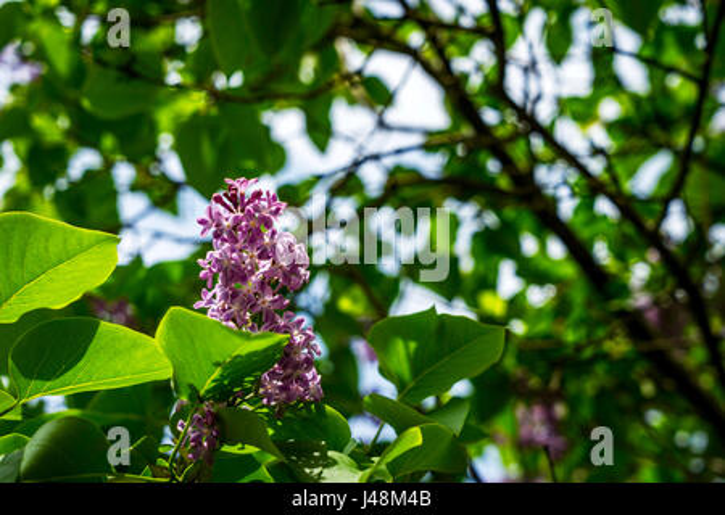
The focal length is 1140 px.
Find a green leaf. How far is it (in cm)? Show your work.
Location: (82, 358)
Endpoints: (10, 362), (161, 354)
Apparent size = √((161 − 10)² + (362 − 354)²) = 151 px
Physical size ≈ 8.0 cm
Depth = focal length × physical size ÷ apparent size = 1140 × 8.0 ÷ 151 = 60.4 cm
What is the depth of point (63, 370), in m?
0.60
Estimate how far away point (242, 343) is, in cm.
57.9
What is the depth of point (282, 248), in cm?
65.4
